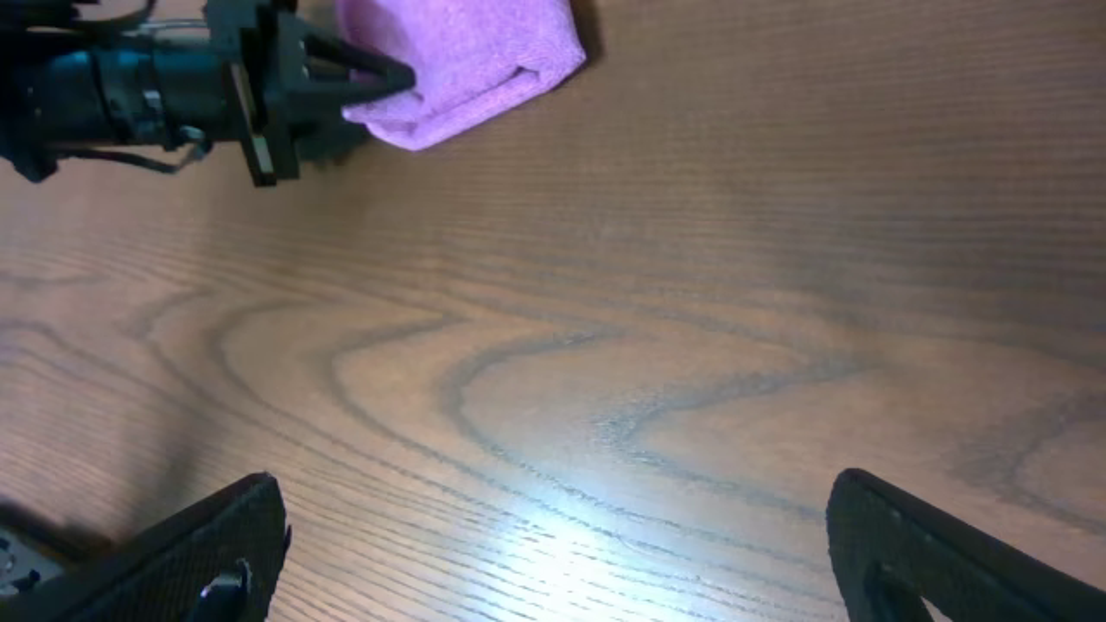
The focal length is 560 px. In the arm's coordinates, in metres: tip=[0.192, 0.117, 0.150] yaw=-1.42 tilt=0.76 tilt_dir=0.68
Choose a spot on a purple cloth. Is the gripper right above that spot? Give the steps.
Purple cloth: at (489, 50)
Spot straight below the gripper: (714, 462)
Error right in the image ≈ -0.101 m
Error up in the image ≈ 0.213 m
Image right, in the arm's axes = (cos(yaw), sin(yaw)) = (cos(-1.42), sin(-1.42)) = (0.150, -0.989)
Image up, in the arm's axes = (-sin(yaw), cos(yaw)) = (0.989, 0.150)
Move = error right × image right + error up × image up = -0.101 × (0.150, -0.989) + 0.213 × (0.989, 0.150) = (0.196, 0.132) m
New position = tip + move = (0.192, 0.117) + (0.196, 0.132) = (0.388, 0.249) m
Length of the move = √(0.196² + 0.132²) = 0.236 m
Lined up (within 0.02 m)? 0.236 ≥ 0.02, so no
